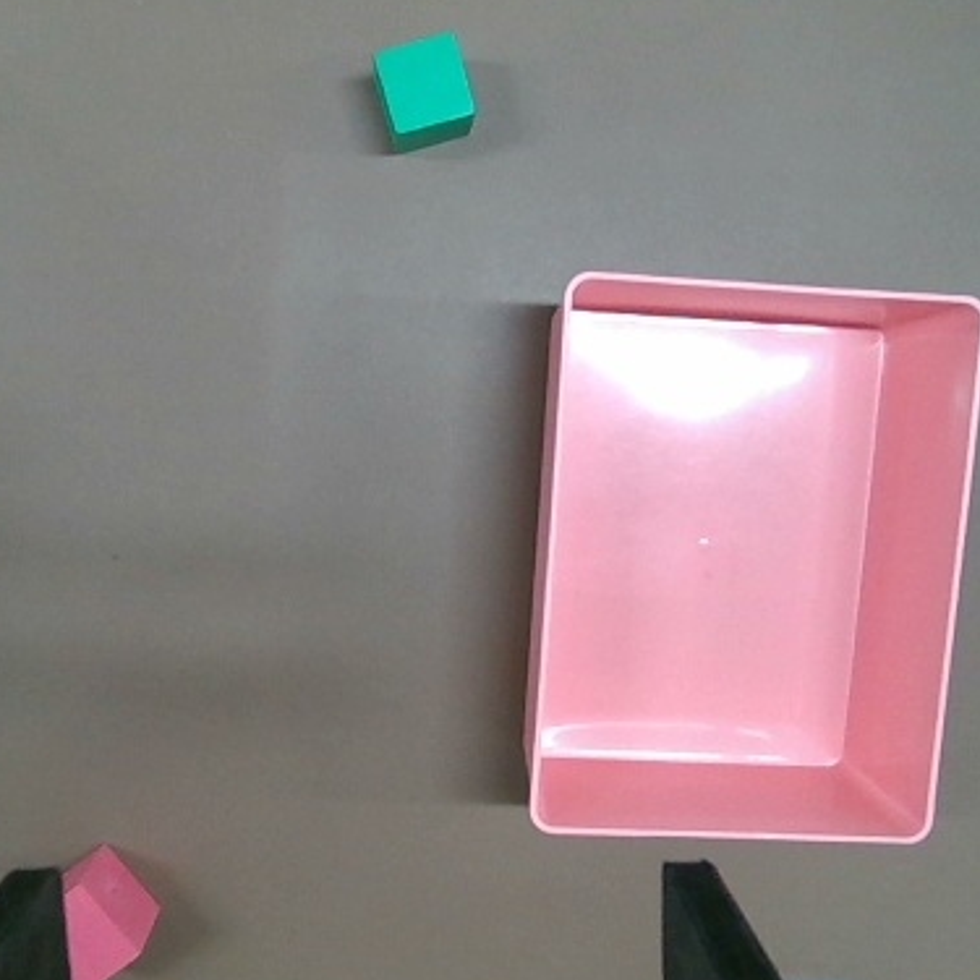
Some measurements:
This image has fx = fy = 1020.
Is the green cube more than 100mm in width? Write 1 for yes and 0 for no. 0
